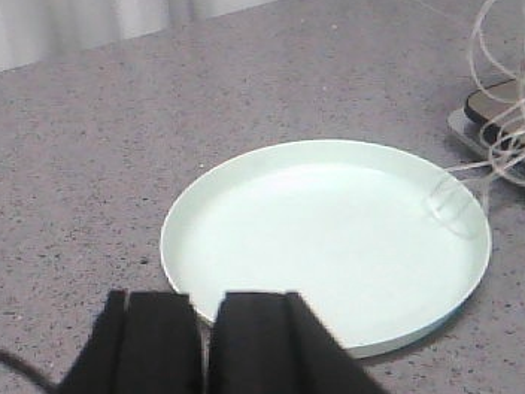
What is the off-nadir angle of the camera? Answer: 54 degrees.
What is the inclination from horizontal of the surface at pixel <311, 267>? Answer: 1 degree.
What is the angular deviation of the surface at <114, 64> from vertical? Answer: 90 degrees.
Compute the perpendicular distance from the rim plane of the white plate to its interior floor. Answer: 0.7 inches.
